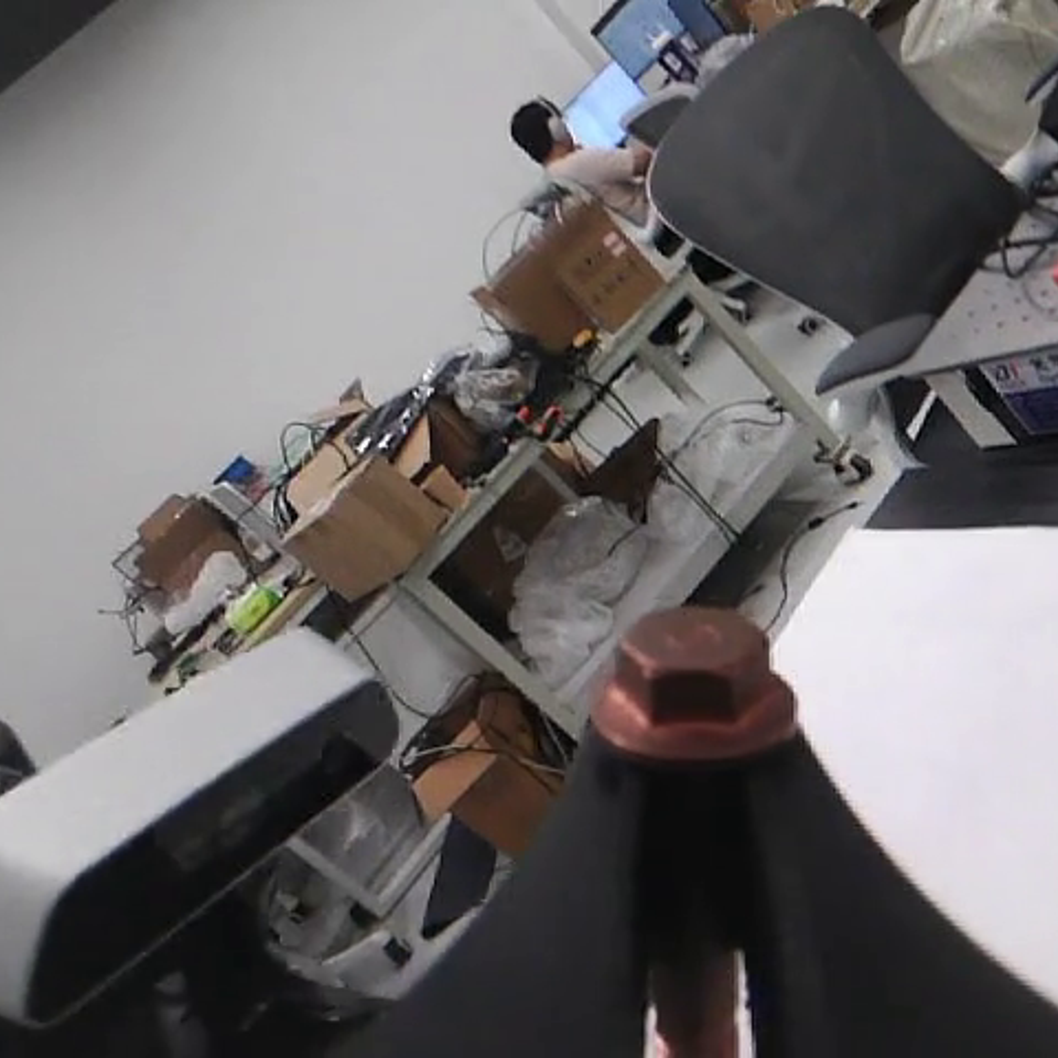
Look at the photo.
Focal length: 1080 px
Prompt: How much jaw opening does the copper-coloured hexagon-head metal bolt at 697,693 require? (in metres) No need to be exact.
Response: Around 0.02m, I'd say.

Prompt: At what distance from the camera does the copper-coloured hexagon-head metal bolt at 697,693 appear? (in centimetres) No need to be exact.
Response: Roughly 10cm.

